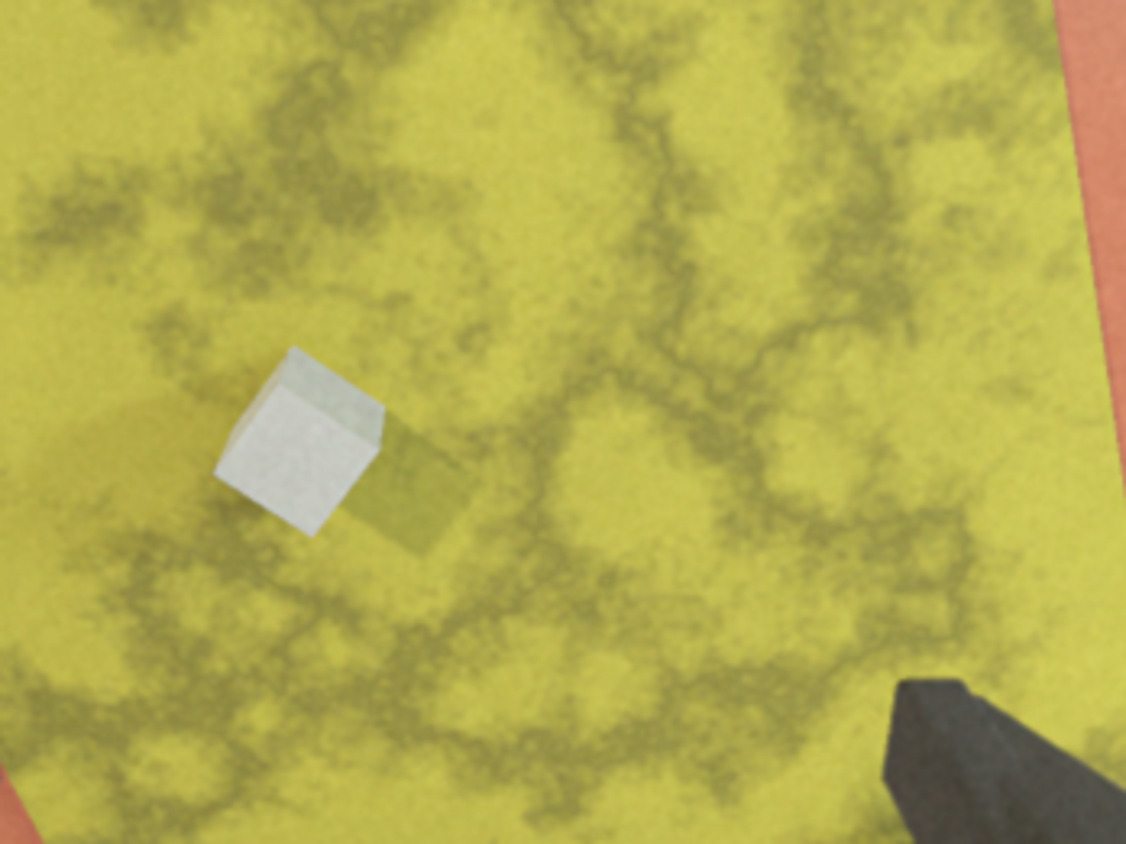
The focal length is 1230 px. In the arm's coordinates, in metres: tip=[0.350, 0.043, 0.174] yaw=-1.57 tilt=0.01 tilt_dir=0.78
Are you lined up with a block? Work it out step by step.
Block: pixel (302, 441)
Going straight down, the gripper lands at: (444, 291)
Error right in the picture ~ -0.024 m
Error up in the picture ~ -0.021 m
Picture right, in the arm's axes = (cos(yaw), sin(yaw)) = (cos(-1.57), sin(-1.57)) = (0.001, -1.000)
Picture up, in the arm's axes = (-sin(yaw), cos(yaw)) = (1.000, 0.001)
Move = error right * picture right + error up * picture up = -0.024 * (0.001, -1.000) + (-0.021) * (1.000, 0.001) = (-0.021, 0.024) m
New position = tip + move = (0.350, 0.043) + (-0.021, 0.024) = (0.329, 0.067) m
Distance to move = sqrt((-0.021)**2 + 0.024**2) = 0.032 m
Lined up (within 0.02 m)? 0.032 >= 0.02, so no
